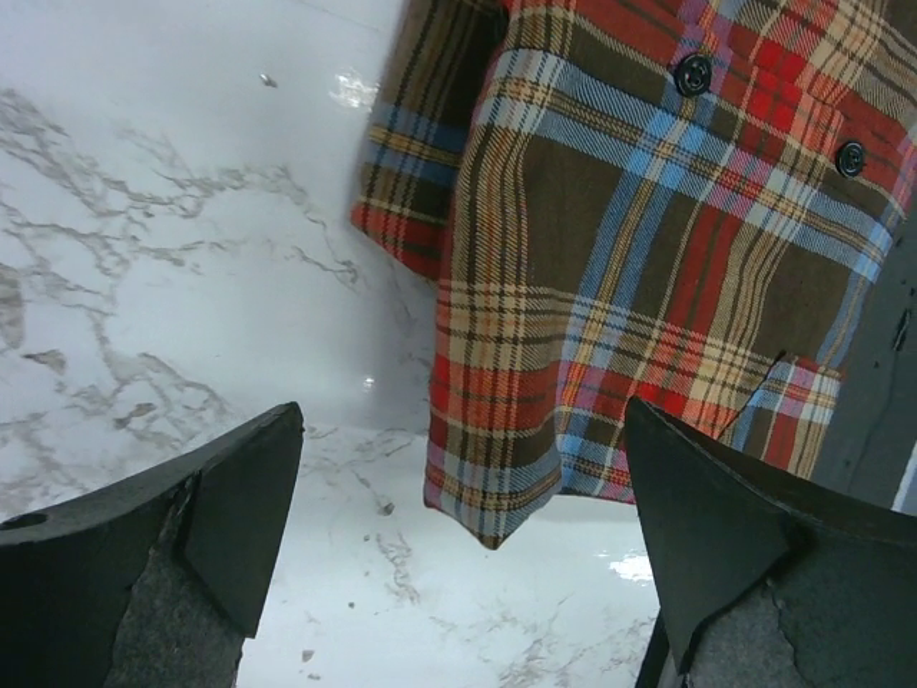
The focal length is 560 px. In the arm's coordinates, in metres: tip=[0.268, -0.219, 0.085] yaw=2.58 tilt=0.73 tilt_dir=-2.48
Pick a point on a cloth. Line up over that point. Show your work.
Cloth: pixel (625, 235)
Where the gripper would land: (442, 396)
Offset right in the image ≈ 0.069 m
Offset up in the image ≈ 0.046 m
Image right, in the arm's axes = (cos(yaw), sin(yaw)) = (cos(2.58), sin(2.58)) = (-0.846, 0.533)
Image up, in the arm's axes = (-sin(yaw), cos(yaw)) = (-0.533, -0.846)
Move = offset right · image right + offset up · image up = 0.069 · (-0.846, 0.533) + 0.046 · (-0.533, -0.846) = (-0.083, -0.002) m
New position = tip + move = (0.268, -0.219) + (-0.083, -0.002) = (0.185, -0.221) m
Distance to move = √((-0.083)² + (-0.002)²) = 0.083 m
Lined up before the move (within 0.02 m)? 0.083 ≥ 0.02, so no
